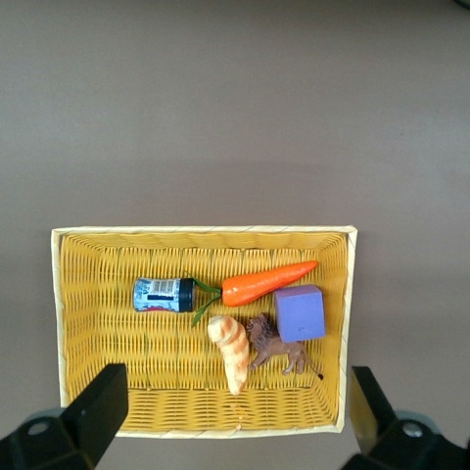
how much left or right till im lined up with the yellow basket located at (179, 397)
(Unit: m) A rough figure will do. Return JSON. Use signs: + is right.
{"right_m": -0.12}

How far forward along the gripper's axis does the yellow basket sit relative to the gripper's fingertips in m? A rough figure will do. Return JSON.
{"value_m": 0.37}

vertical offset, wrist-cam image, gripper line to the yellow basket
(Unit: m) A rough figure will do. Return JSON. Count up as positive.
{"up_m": -0.22}

